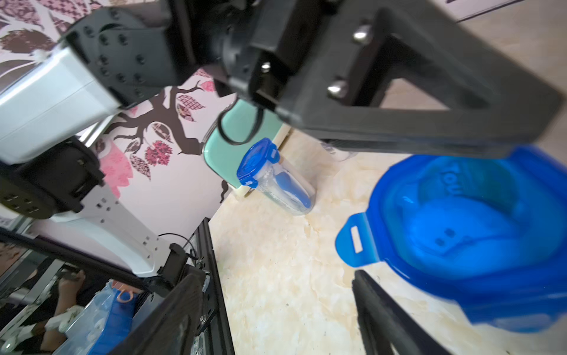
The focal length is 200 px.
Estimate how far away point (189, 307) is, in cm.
7.9
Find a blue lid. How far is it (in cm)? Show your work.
Pixel: (262, 152)
Edges: (240, 182), (273, 143)
Apparent span = √((273 − 240)² + (182 − 143)²) = 51 px
Physical span ≈ 8.3 cm
Depth = focal length × physical span / apparent span = 200 × 8.3 / 51 = 32.5 cm
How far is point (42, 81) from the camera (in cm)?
17.0
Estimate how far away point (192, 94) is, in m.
0.690
